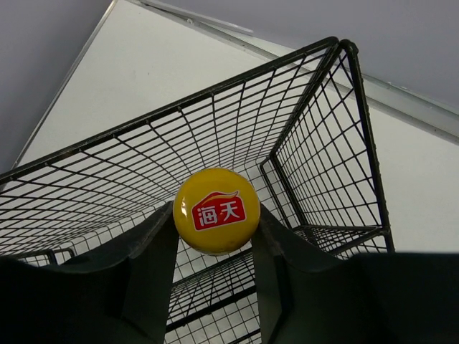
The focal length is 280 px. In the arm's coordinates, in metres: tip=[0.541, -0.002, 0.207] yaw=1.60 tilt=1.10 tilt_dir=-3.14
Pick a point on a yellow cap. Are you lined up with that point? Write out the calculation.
Yellow cap: pixel (216, 203)
Going straight down, the gripper lands at: (216, 208)
Gap right in the image ≈ 0.000 m
Gap up in the image ≈ -0.004 m
Image right, in the arm's axes = (cos(yaw), sin(yaw)) = (cos(1.60), sin(1.60)) = (-0.029, 1.000)
Image up, in the arm's axes = (-sin(yaw), cos(yaw)) = (-1.000, -0.029)
Move = gap right * image right + gap up * image up = 0.000 * (-0.029, 1.000) + (-0.004) * (-1.000, -0.029) = (0.004, 0.000) m
Target = tip + move = (0.541, -0.002) + (0.004, 0.000) = (0.545, -0.002) m
Length of the move = sqrt(0.004^2 + 0.000^2) = 0.004 m
Lined up (within 0.02 m)? 0.004 < 0.02, so yes
